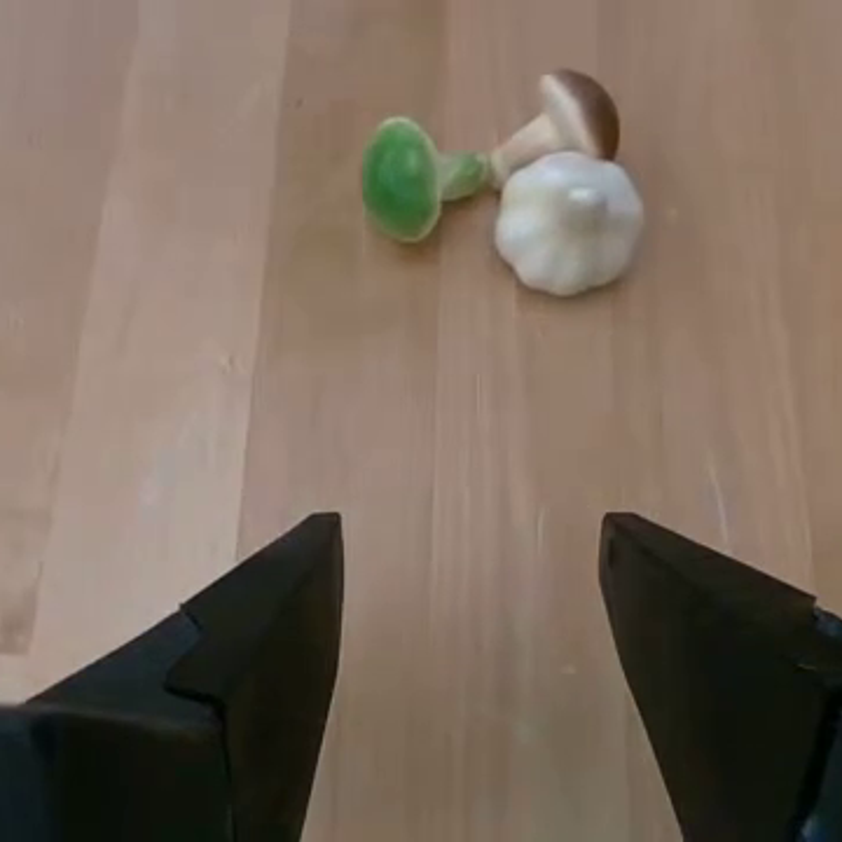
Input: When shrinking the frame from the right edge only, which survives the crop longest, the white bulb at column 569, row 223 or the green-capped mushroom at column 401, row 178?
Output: the green-capped mushroom
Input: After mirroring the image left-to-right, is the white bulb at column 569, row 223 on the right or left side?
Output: left
